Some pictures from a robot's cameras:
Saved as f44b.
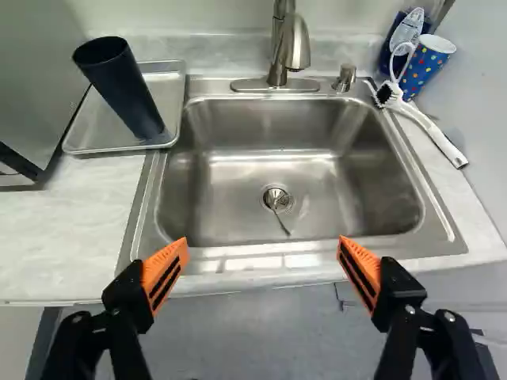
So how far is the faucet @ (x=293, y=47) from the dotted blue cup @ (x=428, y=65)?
Roughly 0.401 m

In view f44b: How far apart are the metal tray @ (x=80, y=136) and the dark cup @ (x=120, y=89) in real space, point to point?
Roughly 0.189 m

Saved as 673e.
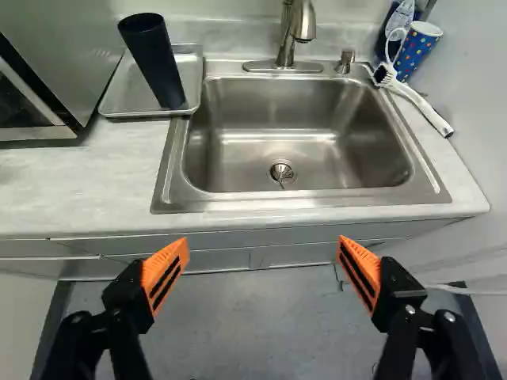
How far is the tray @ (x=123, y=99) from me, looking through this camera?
Roughly 0.497 m

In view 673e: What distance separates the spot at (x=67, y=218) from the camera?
Roughly 0.349 m

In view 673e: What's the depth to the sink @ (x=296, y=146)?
Roughly 0.744 m

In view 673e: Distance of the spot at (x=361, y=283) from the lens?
Roughly 0.137 m

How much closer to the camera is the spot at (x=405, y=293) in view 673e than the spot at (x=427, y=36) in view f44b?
0.343 m

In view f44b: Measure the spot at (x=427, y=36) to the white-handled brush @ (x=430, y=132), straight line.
Roughly 0.236 m

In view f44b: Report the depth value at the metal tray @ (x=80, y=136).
Roughly 0.413 m

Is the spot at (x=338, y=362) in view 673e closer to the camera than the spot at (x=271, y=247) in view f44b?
No

